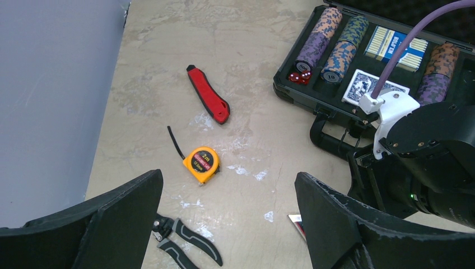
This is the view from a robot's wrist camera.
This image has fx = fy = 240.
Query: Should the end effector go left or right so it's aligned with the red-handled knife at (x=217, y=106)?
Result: left
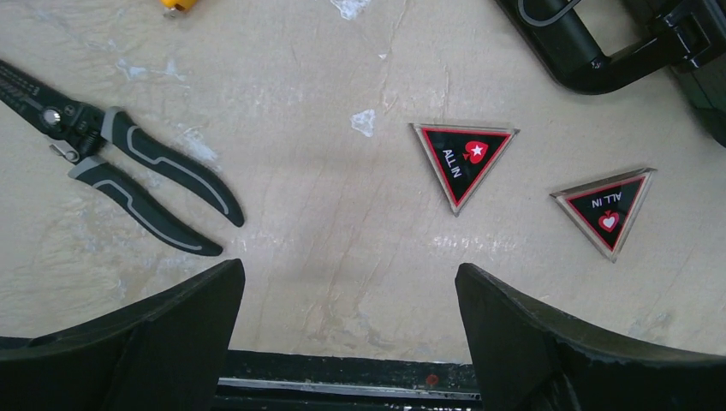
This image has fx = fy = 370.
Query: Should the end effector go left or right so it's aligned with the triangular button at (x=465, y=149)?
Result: right
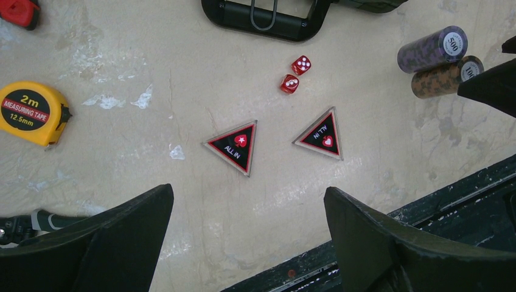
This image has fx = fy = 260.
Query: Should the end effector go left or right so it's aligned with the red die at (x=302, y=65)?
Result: right
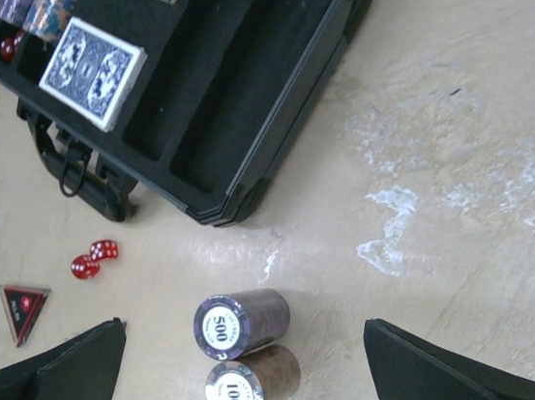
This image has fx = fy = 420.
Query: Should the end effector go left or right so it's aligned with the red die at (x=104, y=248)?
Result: left
